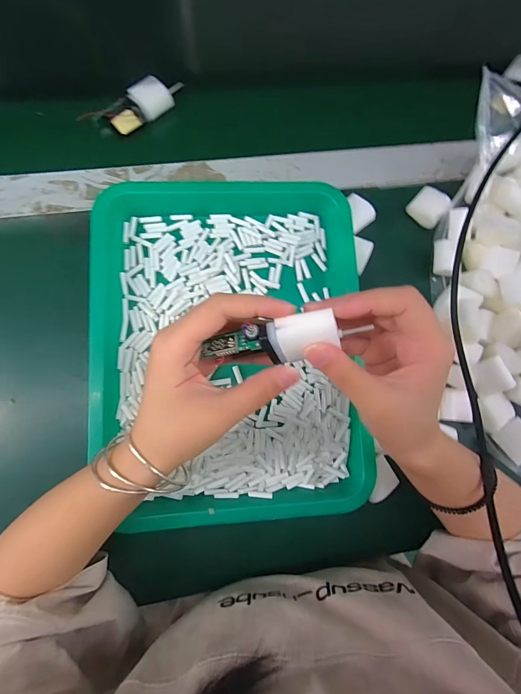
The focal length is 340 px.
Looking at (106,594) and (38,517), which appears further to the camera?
(106,594)

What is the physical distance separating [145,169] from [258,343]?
301mm

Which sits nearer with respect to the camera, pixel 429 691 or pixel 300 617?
pixel 429 691

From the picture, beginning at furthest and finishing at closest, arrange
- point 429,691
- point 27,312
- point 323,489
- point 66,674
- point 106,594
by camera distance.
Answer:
1. point 27,312
2. point 323,489
3. point 106,594
4. point 66,674
5. point 429,691

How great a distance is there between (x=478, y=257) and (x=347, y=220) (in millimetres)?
150

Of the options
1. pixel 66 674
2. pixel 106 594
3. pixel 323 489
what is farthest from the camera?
pixel 323 489

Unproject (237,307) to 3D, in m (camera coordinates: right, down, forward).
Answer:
(-0.012, -0.021, 0.184)

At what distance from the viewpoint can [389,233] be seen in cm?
39.3

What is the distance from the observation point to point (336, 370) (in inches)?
7.45

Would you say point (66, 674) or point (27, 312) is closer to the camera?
point (66, 674)

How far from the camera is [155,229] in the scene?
359 millimetres

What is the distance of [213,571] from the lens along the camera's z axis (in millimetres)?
343

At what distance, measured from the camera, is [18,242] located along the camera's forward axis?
0.357 meters

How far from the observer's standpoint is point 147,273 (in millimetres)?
352

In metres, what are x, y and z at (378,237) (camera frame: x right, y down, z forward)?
(0.137, -0.127, 0.393)

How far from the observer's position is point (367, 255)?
363 millimetres

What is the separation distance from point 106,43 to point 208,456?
1.181 meters

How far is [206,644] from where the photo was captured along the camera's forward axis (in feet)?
0.760

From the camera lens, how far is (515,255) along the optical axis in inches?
14.29

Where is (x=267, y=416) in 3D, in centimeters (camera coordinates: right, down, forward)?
(0.7, 7.0, 34.0)

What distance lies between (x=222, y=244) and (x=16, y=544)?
1.009 ft

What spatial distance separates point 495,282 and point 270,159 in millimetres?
284

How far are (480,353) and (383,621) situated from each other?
254mm
